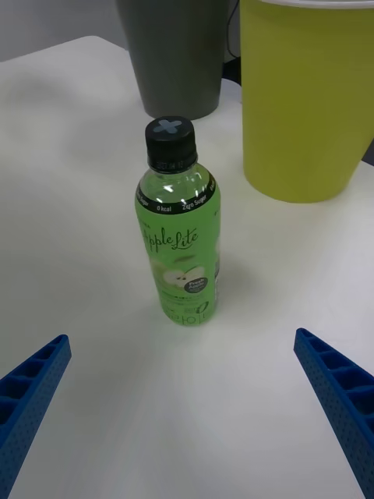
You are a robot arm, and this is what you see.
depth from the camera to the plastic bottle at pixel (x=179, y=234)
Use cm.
21.0 cm
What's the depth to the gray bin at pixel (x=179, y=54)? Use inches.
19.2 in
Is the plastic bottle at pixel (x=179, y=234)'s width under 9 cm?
yes
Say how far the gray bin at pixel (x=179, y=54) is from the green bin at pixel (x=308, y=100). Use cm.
27.4 cm
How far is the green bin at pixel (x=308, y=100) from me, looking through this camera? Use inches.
12.3 in
